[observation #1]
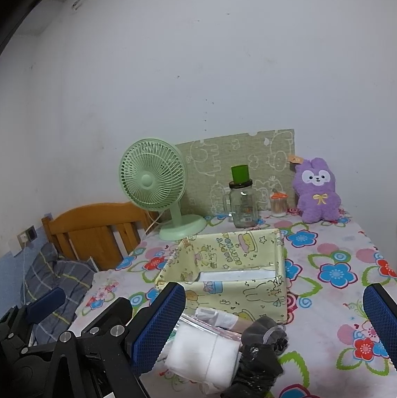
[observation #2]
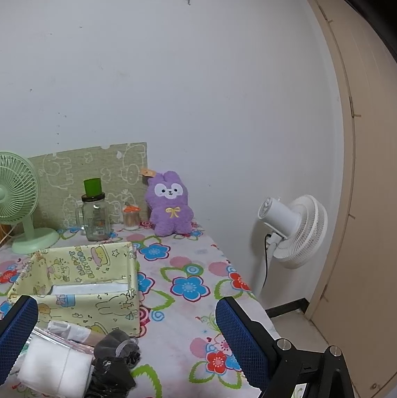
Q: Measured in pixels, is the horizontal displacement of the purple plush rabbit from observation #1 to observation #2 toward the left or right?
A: left
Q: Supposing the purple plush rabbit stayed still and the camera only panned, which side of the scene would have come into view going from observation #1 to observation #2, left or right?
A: right
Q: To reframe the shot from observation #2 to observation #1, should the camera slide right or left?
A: left
